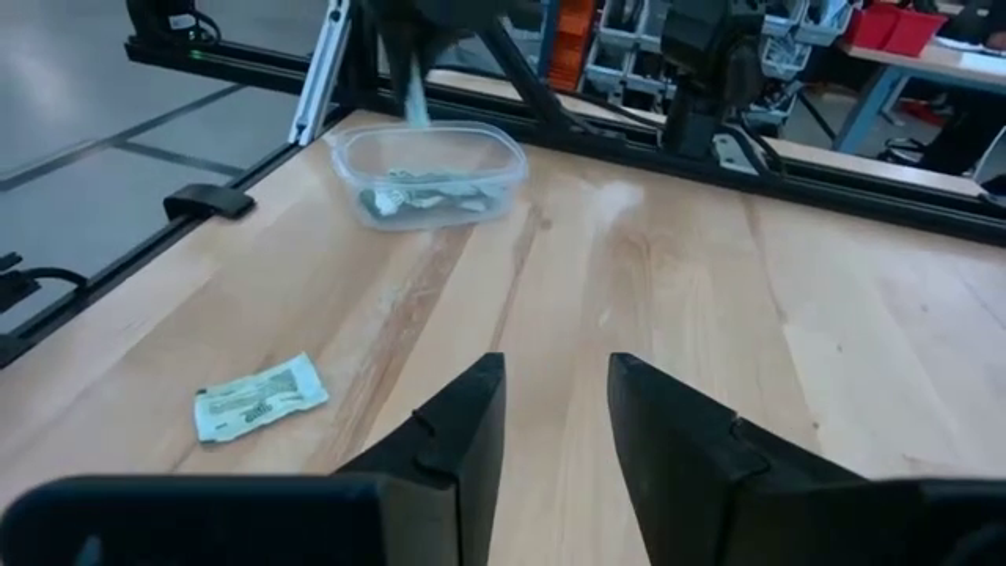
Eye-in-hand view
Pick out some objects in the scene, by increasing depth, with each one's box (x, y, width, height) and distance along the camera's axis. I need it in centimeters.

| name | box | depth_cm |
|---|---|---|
| white green packet | [195, 354, 134, 88] | 24.1 |
| clear plastic container | [332, 121, 196, 110] | 40.2 |
| red plastic bin | [846, 3, 100, 54] | 160.0 |

